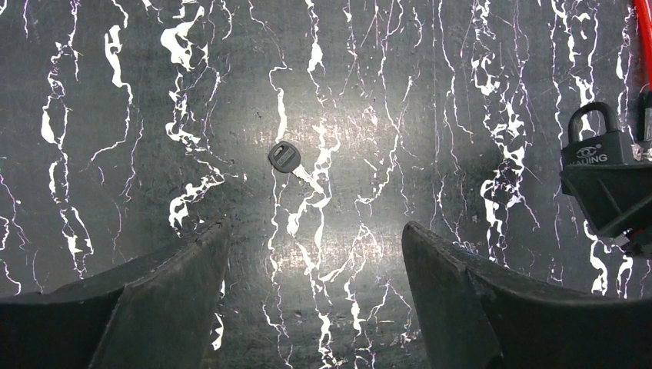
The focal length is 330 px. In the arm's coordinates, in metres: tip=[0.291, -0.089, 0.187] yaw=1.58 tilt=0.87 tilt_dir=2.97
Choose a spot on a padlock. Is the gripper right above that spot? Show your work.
Padlock: pixel (605, 149)
Spot straight below the gripper: (279, 201)
Error right in the image ≈ 0.277 m
Error up in the image ≈ 0.048 m
Image right, in the arm's axes = (cos(yaw), sin(yaw)) = (cos(1.58), sin(1.58)) = (-0.009, 1.000)
Image up, in the arm's axes = (-sin(yaw), cos(yaw)) = (-1.000, -0.009)
Move = error right × image right + error up × image up = 0.277 × (-0.009, 1.000) + 0.048 × (-1.000, -0.009) = (-0.050, 0.277) m
Target = tip + move = (0.291, -0.089) + (-0.050, 0.277) = (0.241, 0.188) m
Distance to move = √((-0.050)² + 0.277²) = 0.281 m
Lined up (within 0.02 m)? 0.281 ≥ 0.02, so no
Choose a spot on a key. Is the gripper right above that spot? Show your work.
Key: pixel (284, 155)
Spot straight below the gripper: (279, 201)
Error right in the image ≈ 0.004 m
Error up in the image ≈ 0.043 m
Image right, in the arm's axes = (cos(yaw), sin(yaw)) = (cos(1.58), sin(1.58)) = (-0.009, 1.000)
Image up, in the arm's axes = (-sin(yaw), cos(yaw)) = (-1.000, -0.009)
Move = error right × image right + error up × image up = 0.004 × (-0.009, 1.000) + 0.043 × (-1.000, -0.009) = (-0.043, 0.004) m
Target = tip + move = (0.291, -0.089) + (-0.043, 0.004) = (0.248, -0.085) m
Distance to move = √((-0.043)² + 0.004²) = 0.043 m
Lined up (within 0.02 m)? 0.043 ≥ 0.02, so no
